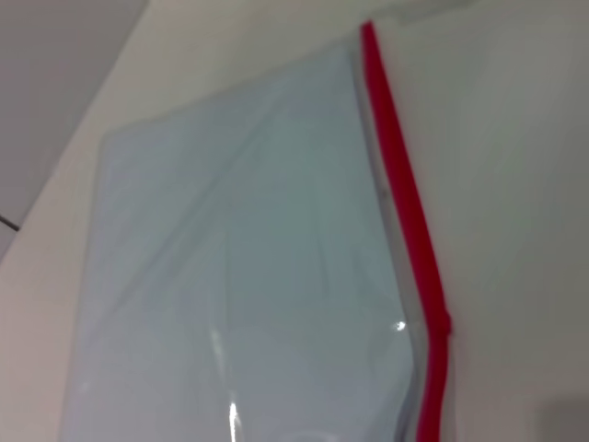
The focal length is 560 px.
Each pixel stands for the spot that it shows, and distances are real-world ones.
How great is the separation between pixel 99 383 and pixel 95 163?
0.189 metres

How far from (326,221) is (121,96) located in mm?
260

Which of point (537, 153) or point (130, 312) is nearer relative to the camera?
point (537, 153)

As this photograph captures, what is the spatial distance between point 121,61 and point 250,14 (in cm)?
14.0

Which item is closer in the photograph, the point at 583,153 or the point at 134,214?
the point at 583,153

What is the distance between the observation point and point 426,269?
0.283 m

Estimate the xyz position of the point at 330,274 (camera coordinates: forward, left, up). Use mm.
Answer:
(308, -23, -28)

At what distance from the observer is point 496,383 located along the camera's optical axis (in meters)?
0.244

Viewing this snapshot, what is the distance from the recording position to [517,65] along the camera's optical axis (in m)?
0.311

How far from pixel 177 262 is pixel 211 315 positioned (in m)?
0.052

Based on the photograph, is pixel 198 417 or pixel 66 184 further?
pixel 66 184

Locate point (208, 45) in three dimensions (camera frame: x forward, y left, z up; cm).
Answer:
(46.5, 6.6, 14.7)

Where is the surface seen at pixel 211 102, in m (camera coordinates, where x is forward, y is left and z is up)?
(0.428, 0.059, 0.092)

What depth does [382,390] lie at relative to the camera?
26.6cm

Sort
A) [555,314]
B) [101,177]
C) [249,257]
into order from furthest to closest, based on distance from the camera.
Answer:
[101,177]
[249,257]
[555,314]

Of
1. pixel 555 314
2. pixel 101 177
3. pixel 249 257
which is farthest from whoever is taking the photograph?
pixel 101 177

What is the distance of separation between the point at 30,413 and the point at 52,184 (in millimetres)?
190

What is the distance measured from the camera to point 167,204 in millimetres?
401

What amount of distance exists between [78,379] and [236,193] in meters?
0.161

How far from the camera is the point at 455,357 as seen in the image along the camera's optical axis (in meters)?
0.257

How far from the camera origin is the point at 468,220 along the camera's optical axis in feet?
0.931

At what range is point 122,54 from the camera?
0.523 m

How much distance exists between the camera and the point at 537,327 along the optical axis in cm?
24.6
